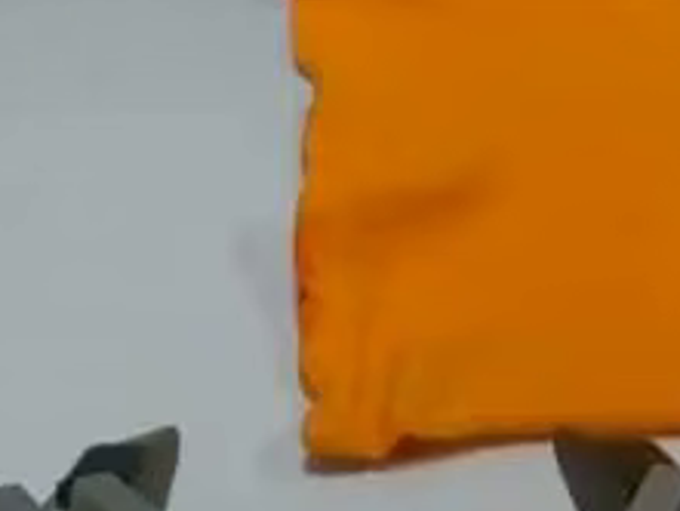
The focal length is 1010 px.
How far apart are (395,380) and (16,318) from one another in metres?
0.12

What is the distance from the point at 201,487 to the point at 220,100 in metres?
0.23

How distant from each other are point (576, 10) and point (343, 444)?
35.9cm

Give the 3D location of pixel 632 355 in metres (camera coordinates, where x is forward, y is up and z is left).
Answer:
(0.313, -0.031, -0.090)

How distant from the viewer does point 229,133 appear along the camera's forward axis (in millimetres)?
432

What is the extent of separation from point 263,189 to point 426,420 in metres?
0.14

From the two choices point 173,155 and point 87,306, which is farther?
point 173,155

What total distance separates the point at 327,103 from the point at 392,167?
0.215 ft

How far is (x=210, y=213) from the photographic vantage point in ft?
1.24

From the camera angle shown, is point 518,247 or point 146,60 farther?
point 146,60

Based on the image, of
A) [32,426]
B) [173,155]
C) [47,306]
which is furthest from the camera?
[173,155]

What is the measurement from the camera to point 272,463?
0.28 metres

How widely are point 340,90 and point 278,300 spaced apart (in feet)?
0.50

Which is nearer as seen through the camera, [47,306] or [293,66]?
[47,306]

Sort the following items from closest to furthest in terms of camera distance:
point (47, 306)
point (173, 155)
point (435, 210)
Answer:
point (47, 306) < point (435, 210) < point (173, 155)

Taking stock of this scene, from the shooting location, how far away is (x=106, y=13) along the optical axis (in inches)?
20.91

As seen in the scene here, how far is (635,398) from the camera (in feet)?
0.97

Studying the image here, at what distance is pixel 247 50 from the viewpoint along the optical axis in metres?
0.50

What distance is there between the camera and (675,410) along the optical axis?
0.29m

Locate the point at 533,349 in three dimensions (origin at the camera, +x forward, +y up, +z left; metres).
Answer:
(0.314, -0.029, -0.060)

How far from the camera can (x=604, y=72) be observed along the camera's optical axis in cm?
49.1

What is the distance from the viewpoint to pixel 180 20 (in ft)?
1.73

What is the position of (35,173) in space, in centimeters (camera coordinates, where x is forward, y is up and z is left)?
(39.6, 3.2, 12.0)
